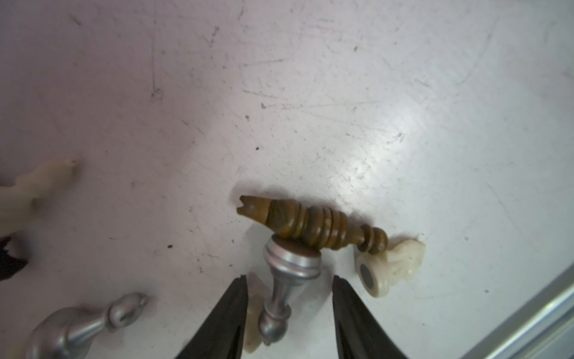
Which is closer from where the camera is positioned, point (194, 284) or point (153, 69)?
point (153, 69)

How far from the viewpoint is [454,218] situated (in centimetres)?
9.5

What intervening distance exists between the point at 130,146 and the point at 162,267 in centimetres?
5.5

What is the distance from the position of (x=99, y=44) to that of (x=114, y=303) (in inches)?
4.12

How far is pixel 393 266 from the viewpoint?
3.49 inches

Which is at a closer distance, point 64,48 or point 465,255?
point 64,48

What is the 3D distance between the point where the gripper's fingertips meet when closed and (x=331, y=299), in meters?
0.03

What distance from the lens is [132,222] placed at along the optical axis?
9.1cm

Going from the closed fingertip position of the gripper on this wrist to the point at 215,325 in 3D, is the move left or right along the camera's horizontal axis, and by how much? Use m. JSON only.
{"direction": "left", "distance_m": 0.024}

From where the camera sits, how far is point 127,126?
8.2 cm

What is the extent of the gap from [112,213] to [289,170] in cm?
8.2

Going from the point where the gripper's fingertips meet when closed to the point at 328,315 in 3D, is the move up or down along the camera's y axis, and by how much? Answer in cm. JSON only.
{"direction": "down", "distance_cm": 1.8}

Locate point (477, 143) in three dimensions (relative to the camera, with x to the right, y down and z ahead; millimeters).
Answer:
(82, -13, 87)

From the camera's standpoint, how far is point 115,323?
0.09m

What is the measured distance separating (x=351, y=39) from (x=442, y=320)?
0.454 feet

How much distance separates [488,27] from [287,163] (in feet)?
0.30

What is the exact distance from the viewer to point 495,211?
0.309 ft

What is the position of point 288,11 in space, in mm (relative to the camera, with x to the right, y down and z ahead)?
(0, -57, 74)

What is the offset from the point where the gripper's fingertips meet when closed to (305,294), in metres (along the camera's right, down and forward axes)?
(0.009, 0.006, 0.007)

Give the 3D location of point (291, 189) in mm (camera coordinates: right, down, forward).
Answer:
(2, 6, 89)

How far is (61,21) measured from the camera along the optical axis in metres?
0.07

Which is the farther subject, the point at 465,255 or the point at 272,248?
the point at 465,255

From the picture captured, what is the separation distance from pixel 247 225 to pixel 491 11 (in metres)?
0.13

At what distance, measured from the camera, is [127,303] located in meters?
0.09

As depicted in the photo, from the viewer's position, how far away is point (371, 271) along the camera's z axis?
0.09 m
